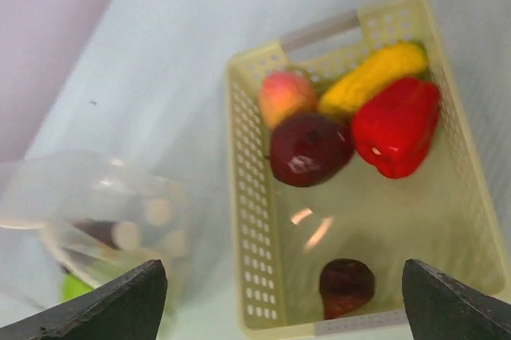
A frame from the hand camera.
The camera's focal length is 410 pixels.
> If you crop this photo from the bottom edge upward, is the small dark red wrinkled fruit at pixel (346, 274) the last of the two to be cut away, compared with the dark red apple at pixel (310, 138)?
No
> Is the horizontal gap from the basket at pixel (421, 216) to the right edge bigger than half the image width?
No
